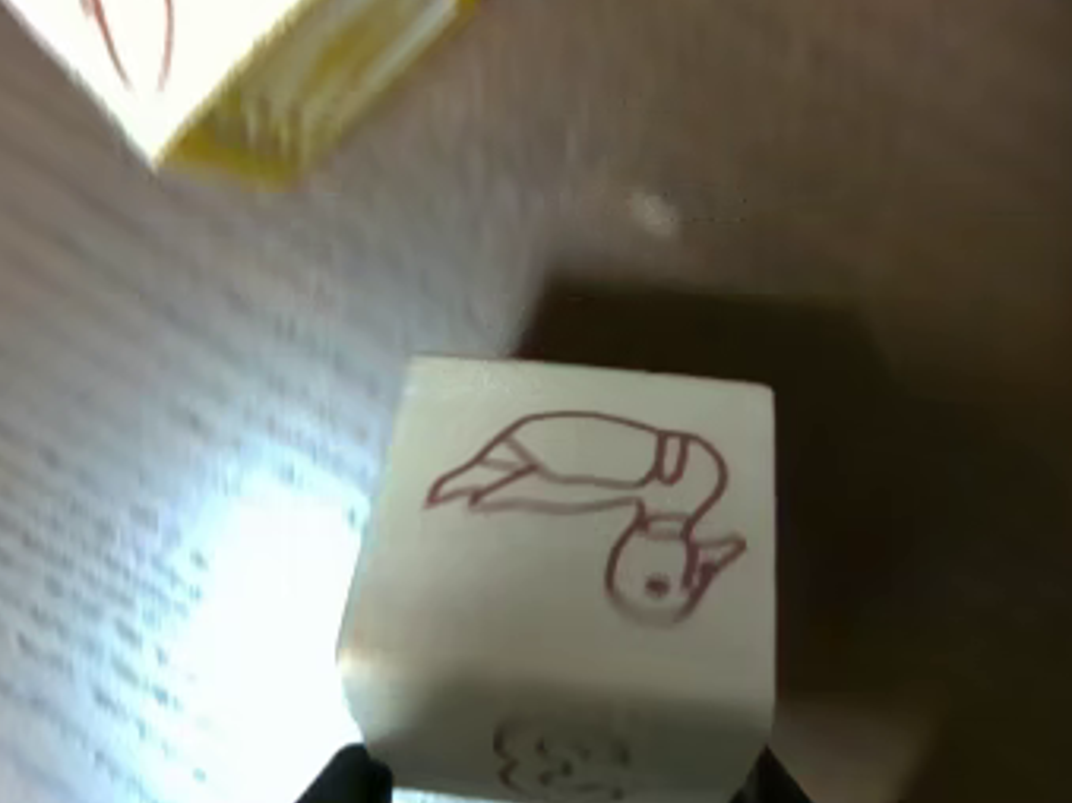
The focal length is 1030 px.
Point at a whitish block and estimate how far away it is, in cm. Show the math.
Position in the image: (561, 611)
Opposite edges: (357, 572), (774, 598)
Span in pixels = √((774 − 357)² + (598 − 572)²) = 418 px
Physical span ≈ 3.2 cm
Distance from the camera = focal length × physical span ÷ span in pixels = 1030 × 3.2 ÷ 418 = 7.9 cm
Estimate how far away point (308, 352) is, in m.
0.110
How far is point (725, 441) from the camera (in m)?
0.083
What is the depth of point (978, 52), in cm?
9.6
